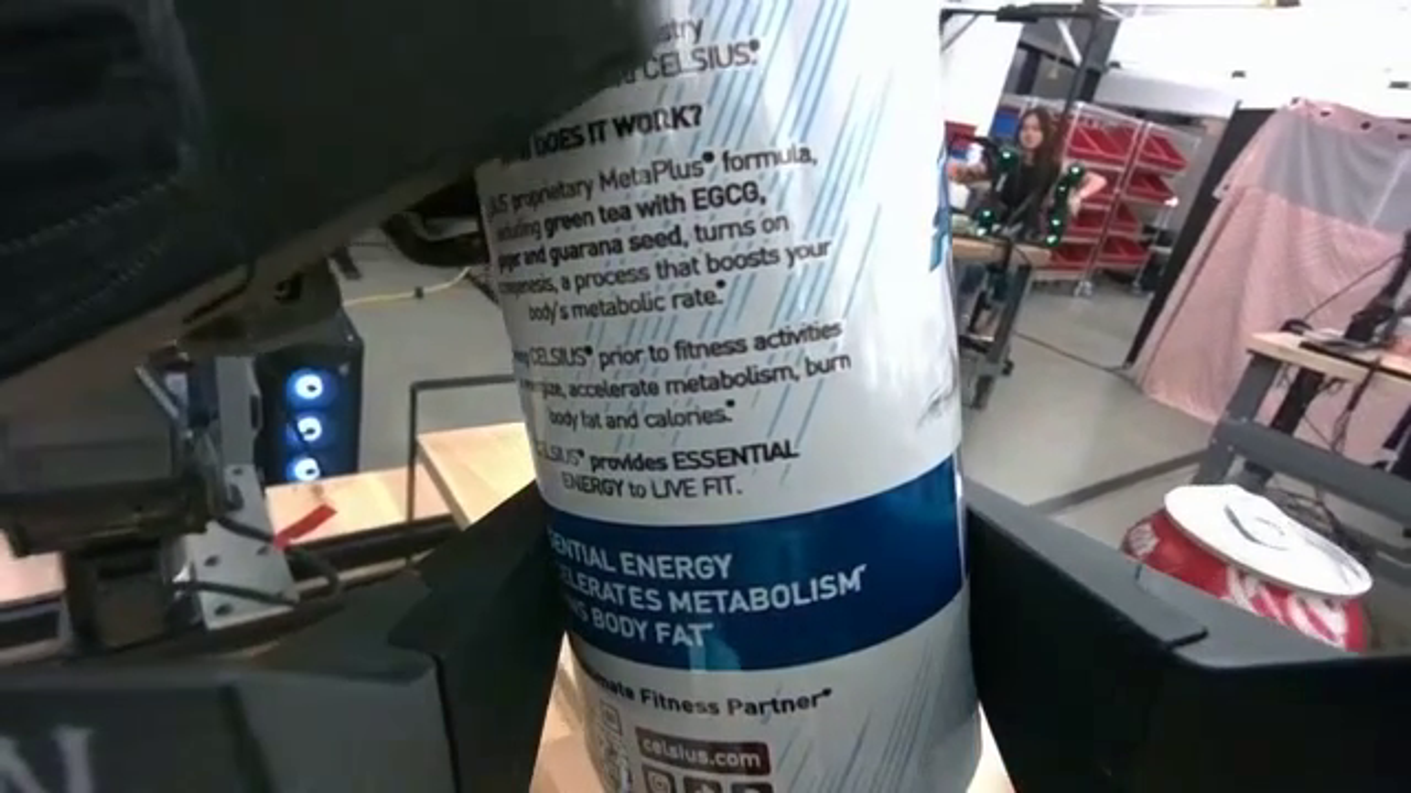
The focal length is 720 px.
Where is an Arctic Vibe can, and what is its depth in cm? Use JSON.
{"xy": [722, 252], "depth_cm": 6.8}
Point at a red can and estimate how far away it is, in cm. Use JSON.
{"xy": [1222, 540], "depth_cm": 21.2}
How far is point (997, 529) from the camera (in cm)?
8.6
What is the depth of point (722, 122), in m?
0.07
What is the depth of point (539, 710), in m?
0.09
